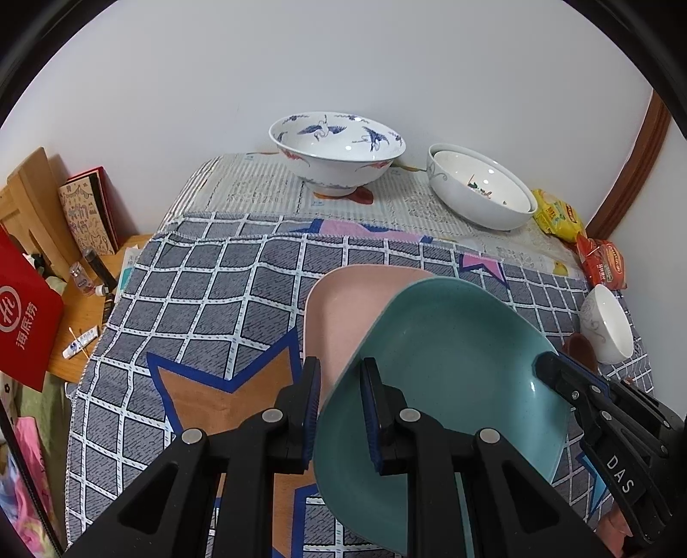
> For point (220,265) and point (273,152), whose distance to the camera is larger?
Point (273,152).
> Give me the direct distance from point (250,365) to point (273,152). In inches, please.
14.7 inches.
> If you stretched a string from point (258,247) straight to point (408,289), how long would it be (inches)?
7.0 inches.
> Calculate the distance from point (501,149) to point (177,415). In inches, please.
24.3 inches.
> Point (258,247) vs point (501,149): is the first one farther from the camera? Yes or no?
No.
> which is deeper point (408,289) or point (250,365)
Point (250,365).
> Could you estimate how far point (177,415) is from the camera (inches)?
5.9 inches.
